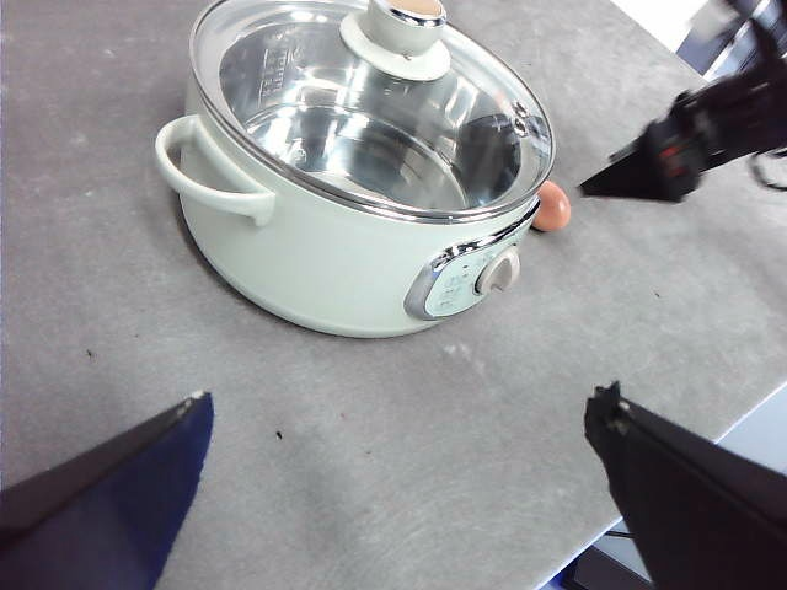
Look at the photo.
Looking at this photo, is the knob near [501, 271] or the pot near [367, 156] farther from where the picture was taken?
pot

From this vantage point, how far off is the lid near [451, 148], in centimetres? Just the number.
46.7

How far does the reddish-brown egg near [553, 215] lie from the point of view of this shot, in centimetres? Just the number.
52.6

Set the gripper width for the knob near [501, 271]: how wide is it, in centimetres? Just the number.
3.4

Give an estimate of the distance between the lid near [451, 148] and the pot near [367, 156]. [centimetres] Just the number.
7.2

